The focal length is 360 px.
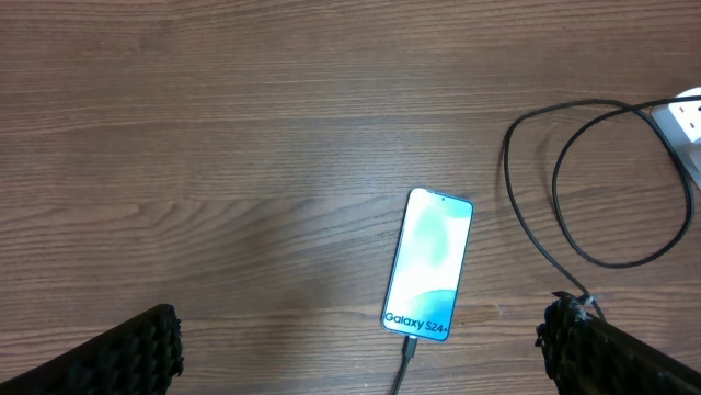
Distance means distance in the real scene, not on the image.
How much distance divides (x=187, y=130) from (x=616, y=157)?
20.14 inches

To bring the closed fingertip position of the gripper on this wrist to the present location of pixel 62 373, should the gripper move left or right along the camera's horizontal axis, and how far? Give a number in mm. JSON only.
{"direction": "left", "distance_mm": 42}

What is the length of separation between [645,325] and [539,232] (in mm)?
169

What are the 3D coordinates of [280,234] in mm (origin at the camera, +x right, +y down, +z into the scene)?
(-77, 39, 389)

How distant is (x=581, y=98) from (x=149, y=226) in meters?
0.53

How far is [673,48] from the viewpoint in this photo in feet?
1.51

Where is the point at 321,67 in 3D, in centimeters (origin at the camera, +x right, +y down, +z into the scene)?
(-3.5, -15.2, 41.4)

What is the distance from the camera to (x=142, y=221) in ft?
1.23

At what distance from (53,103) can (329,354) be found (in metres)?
0.40

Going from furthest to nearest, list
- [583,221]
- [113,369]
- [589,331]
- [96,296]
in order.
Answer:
[583,221]
[96,296]
[589,331]
[113,369]

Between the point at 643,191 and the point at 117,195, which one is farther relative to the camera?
the point at 643,191

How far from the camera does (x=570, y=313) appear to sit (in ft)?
0.30

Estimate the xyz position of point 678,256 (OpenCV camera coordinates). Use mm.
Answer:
(400, 71, 431)

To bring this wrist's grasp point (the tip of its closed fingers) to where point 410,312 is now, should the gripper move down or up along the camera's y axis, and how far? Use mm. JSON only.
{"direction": "down", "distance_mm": 89}

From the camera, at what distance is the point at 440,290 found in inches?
15.37

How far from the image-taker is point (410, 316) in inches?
15.14

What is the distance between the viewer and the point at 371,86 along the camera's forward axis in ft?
1.37

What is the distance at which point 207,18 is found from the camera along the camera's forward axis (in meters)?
0.41

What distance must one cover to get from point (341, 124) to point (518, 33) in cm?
25.5

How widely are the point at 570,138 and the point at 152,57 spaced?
0.50 m

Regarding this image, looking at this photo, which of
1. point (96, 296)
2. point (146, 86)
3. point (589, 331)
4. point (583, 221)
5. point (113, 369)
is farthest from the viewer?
point (583, 221)

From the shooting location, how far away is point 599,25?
0.46 meters

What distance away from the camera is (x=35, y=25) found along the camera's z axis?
388 mm

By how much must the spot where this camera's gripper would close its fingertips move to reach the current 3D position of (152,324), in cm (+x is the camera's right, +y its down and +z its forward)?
(-4.0, -0.8, -2.2)

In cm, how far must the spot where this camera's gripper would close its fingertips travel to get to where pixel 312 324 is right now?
30.6

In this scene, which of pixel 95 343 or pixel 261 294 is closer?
pixel 95 343

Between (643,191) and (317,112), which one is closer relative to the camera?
(317,112)
